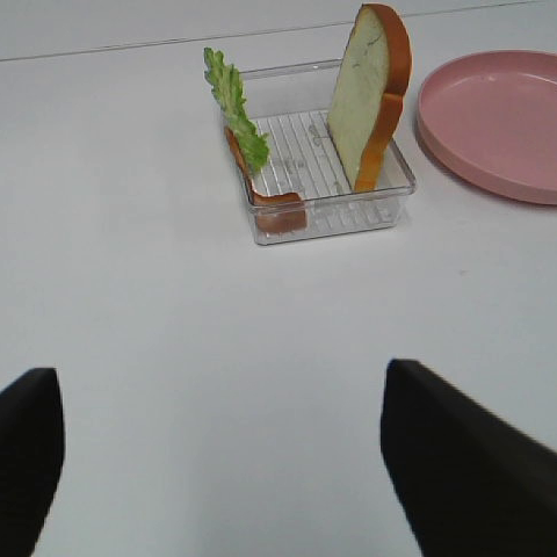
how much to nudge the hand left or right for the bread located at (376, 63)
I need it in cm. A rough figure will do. It comes to 13 centimetres right.
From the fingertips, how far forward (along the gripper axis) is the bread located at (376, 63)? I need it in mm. Approx. 366 millimetres.
